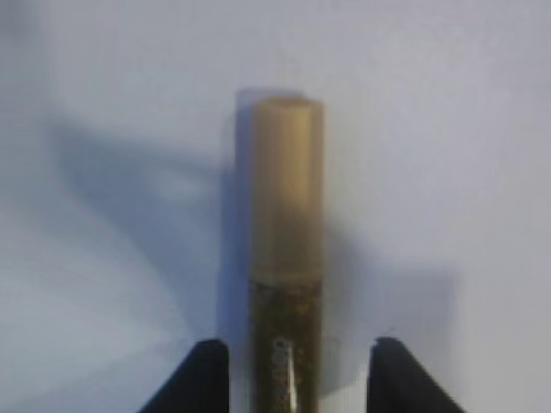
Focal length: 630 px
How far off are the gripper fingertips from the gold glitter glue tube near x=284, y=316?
It's 18 millimeters.

